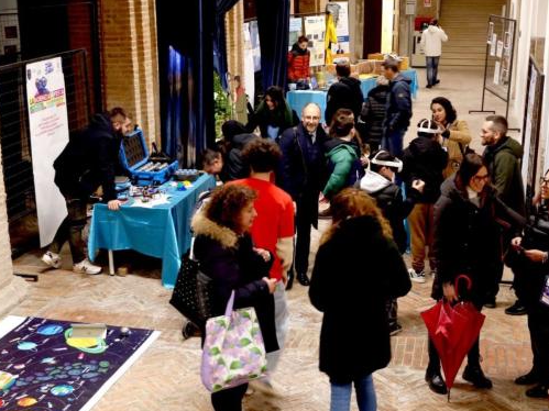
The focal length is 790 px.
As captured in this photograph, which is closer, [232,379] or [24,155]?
[232,379]

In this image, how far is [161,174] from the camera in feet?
27.6

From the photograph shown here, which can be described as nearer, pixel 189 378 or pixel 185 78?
pixel 189 378

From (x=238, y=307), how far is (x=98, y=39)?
6.09 meters

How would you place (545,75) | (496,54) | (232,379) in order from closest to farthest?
1. (232,379)
2. (545,75)
3. (496,54)

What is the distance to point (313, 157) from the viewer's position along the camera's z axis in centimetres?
749

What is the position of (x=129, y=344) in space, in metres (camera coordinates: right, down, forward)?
(-1.21, 1.16, 6.57)

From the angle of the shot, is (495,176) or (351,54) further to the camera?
(351,54)

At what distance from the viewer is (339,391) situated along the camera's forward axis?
452 centimetres

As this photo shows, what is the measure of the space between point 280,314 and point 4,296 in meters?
3.11

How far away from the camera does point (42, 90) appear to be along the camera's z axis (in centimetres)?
828

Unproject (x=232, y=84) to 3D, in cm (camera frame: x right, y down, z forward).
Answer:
(-68, -199, 1286)

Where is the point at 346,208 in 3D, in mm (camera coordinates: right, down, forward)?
(398, 15, 4392)

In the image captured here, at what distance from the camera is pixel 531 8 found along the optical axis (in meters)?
13.2

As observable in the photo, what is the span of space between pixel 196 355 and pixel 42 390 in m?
1.22

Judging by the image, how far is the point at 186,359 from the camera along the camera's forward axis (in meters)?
6.32

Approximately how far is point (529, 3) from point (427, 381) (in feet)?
32.9

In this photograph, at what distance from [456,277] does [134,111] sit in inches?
221

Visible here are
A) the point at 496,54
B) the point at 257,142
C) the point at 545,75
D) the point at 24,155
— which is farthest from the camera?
the point at 496,54

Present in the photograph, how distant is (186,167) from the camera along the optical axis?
33.3 feet

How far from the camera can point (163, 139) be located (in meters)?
10.0

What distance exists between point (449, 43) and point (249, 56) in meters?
12.2

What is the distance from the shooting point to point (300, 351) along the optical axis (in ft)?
21.1
